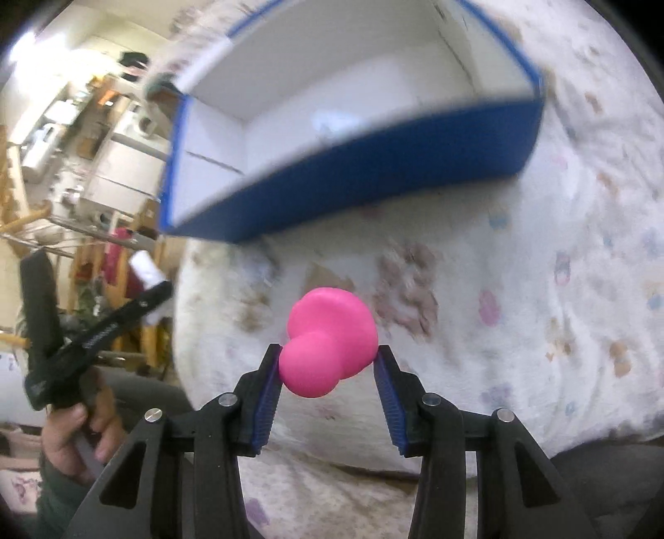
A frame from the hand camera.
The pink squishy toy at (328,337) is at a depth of 0.11 meters.
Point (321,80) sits 0.26 meters from the camera.
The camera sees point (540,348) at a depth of 0.13 meters.
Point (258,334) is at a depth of 0.27 meters.
